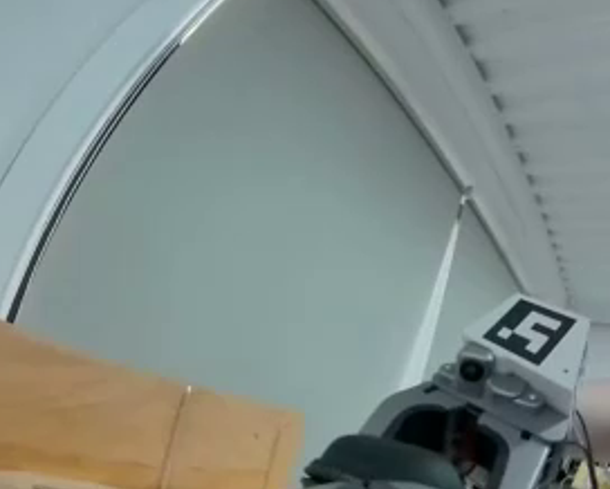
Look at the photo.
Report the depth value at the spot at [218, 108]. A rough figure will do. Don't use digits. Four feet.
Depth reading at the spot at [178, 487]? A rough figure will do. Don't use digits. Two feet.
Estimate the distance from the camera to the spot at [315, 16]. A rough figure will do. Don't use digits. Four feet.
depth check: the spot at [108, 261] beyond the spot at [382, 81]? Yes or no? No.
